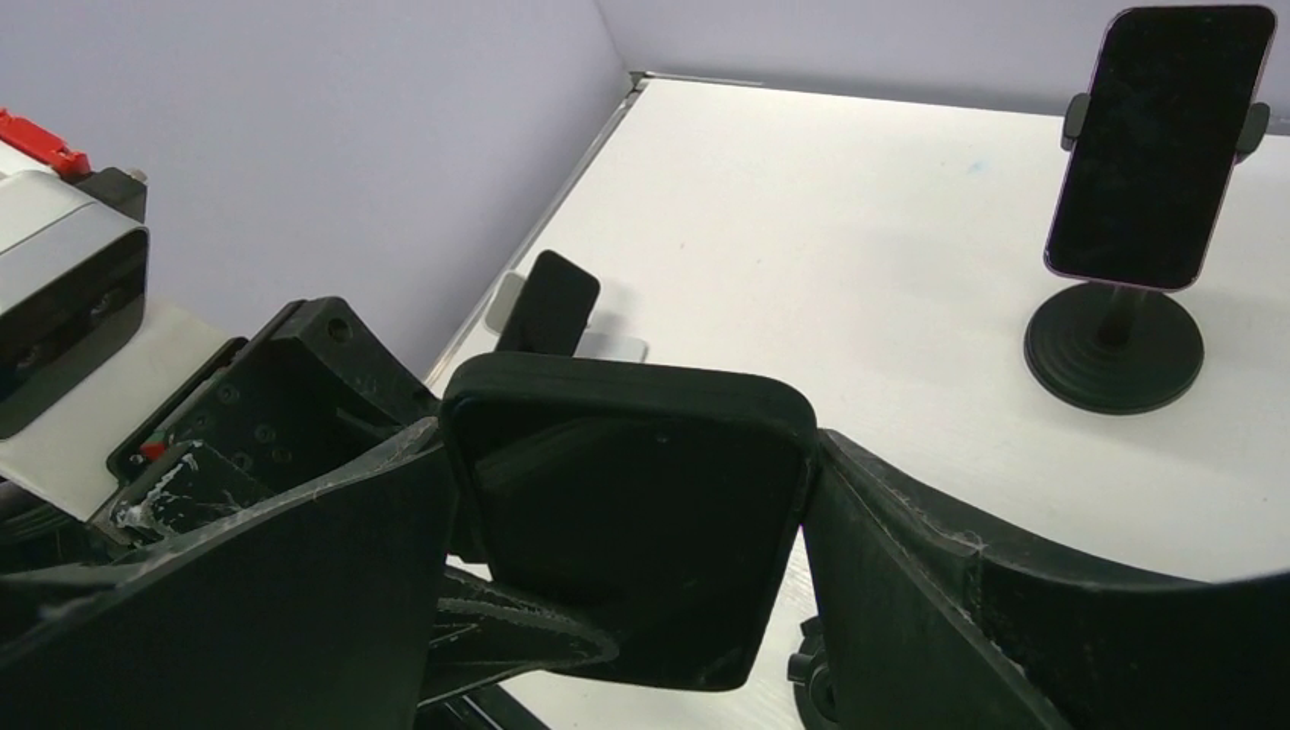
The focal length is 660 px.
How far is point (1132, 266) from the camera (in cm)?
34.5
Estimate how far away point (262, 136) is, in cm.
58.9
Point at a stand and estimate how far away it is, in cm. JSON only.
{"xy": [1112, 335], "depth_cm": 47.5}
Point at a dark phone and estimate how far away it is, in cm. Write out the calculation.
Pixel: (543, 327)
Edge pixels: (518, 298), (585, 328)
Size in pixels = √((585 - 518)² + (328 - 298)²) = 73 px
Physical size ≈ 7.0 cm
Depth = focal length × physical size / size in pixels = 660 × 7.0 / 73 = 63.3 cm
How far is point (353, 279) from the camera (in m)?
0.703
